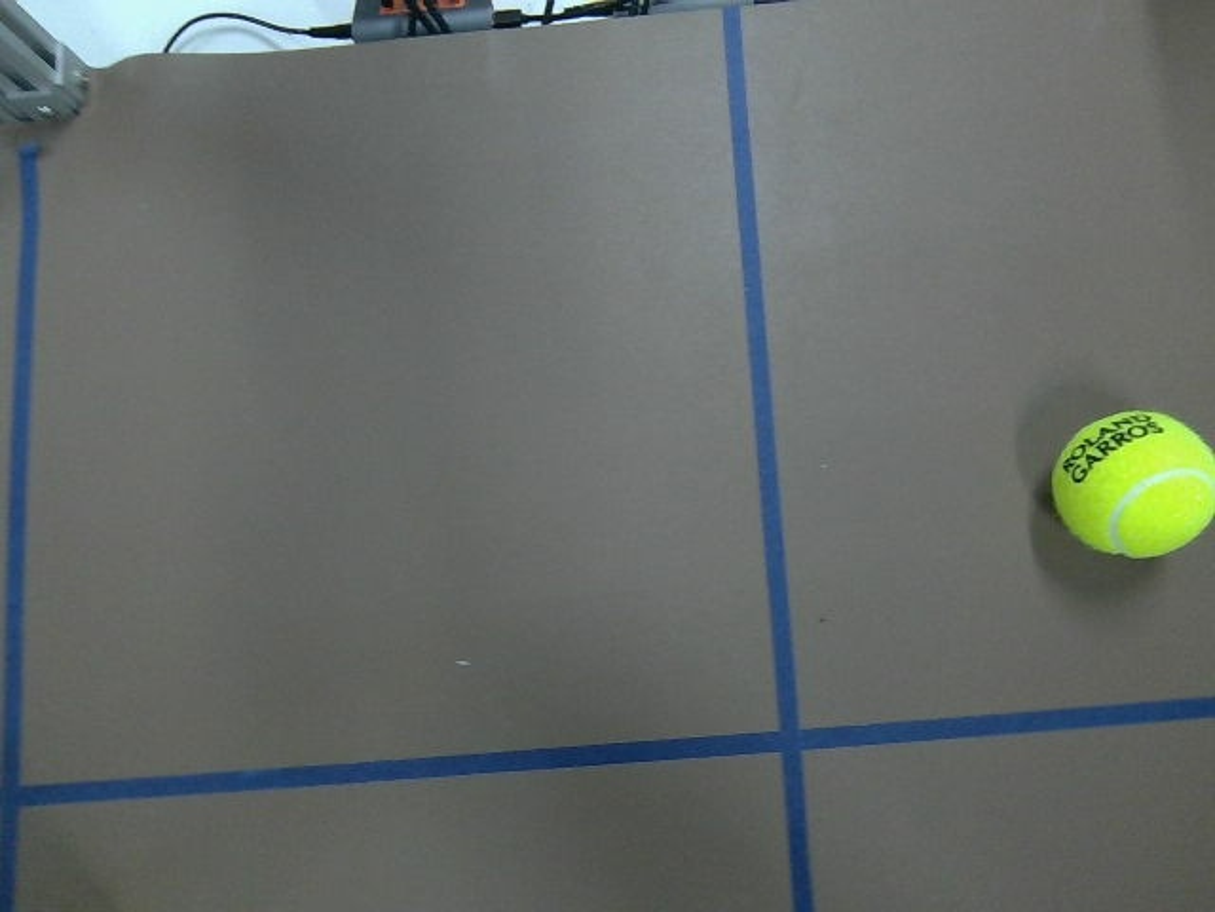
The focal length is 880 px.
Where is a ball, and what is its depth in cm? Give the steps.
Location: (1134, 485)
Edges: (1132, 411), (1132, 557)
Apparent size = 557 - 411 = 146 px
Actual size ≈ 6.8 cm
Depth = focal length · actual size / apparent size = 880 · 6.8 / 146 = 41.0 cm
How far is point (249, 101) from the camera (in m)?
0.497
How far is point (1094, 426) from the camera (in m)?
0.418
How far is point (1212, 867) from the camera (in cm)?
41.8
